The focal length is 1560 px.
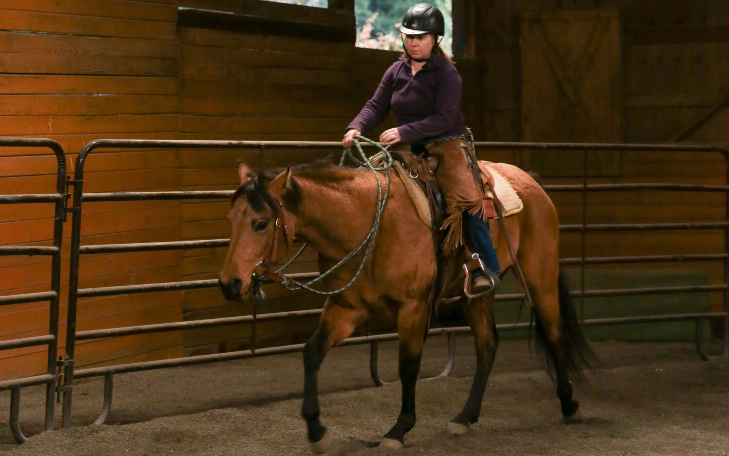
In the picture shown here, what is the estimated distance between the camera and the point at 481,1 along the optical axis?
16.0m

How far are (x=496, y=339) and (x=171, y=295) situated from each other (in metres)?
3.11

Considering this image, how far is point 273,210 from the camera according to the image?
618cm

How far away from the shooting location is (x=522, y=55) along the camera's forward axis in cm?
1546

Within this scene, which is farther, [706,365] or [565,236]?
[565,236]

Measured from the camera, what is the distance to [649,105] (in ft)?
50.0

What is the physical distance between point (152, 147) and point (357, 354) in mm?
4945

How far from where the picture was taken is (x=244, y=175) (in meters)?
6.50

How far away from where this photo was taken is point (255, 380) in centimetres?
1055

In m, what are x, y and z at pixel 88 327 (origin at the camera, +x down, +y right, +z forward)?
(0.64, -1.78, 10.09)

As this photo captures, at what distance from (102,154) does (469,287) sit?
11.4 feet

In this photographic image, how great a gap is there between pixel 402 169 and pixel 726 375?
415 cm

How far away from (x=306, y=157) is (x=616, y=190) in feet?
9.43

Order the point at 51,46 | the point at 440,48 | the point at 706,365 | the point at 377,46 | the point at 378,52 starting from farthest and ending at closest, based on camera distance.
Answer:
the point at 377,46 → the point at 378,52 → the point at 706,365 → the point at 51,46 → the point at 440,48

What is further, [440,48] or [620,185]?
[620,185]

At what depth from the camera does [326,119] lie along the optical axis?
43.4 feet

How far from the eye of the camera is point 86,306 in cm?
1006

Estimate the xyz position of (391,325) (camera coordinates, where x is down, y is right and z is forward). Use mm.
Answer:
(846, 233, 13617)

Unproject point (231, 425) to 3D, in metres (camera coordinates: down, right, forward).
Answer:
(0.99, -0.66, 7.84)

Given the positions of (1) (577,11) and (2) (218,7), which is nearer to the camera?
(2) (218,7)

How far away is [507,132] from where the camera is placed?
16.1m

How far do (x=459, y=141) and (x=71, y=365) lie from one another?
2178 millimetres

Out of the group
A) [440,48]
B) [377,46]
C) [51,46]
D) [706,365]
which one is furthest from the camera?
[377,46]
